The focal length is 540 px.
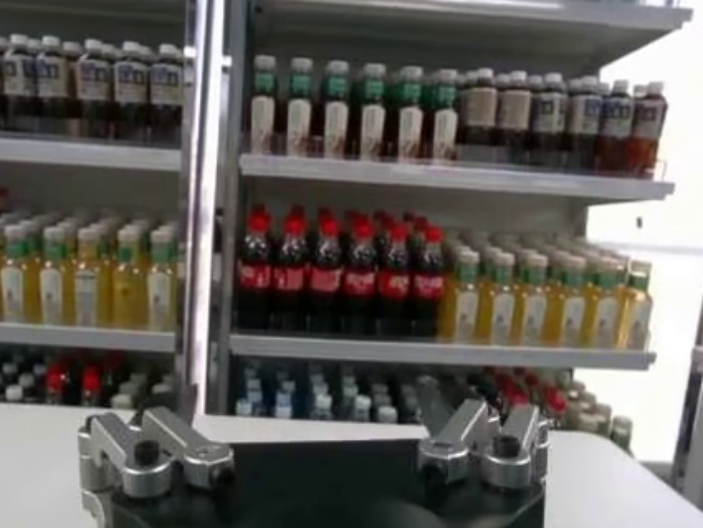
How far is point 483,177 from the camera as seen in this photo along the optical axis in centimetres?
111.5

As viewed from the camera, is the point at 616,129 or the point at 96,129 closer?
the point at 96,129

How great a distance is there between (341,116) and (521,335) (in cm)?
58.4

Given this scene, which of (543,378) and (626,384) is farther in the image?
(626,384)

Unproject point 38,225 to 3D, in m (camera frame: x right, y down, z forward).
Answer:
(-0.667, -0.081, 1.089)

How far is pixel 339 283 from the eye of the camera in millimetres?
1118

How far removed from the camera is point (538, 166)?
1.176m

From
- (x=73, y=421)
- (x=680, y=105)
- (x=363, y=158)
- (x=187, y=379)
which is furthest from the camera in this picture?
(x=680, y=105)

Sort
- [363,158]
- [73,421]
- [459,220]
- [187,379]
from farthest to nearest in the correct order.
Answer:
[459,220] > [363,158] > [187,379] > [73,421]

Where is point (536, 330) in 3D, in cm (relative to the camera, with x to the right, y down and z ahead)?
(37.9, 13.8, 116.5)

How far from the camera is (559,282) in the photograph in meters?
1.171

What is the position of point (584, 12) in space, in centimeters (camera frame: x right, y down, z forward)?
(46.1, -50.2, 113.5)

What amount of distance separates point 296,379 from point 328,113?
24.47 inches

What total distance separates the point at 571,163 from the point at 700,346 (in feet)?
1.391

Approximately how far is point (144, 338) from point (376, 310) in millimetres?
474

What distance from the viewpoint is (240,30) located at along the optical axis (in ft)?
3.257

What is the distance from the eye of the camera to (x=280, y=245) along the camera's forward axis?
1112 mm

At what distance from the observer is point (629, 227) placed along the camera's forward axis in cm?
155.9

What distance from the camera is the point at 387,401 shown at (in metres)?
1.204

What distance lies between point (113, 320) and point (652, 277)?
1.557 meters

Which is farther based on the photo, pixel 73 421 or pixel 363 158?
pixel 363 158

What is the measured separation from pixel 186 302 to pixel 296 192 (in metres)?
0.529

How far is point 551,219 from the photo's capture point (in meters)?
1.528
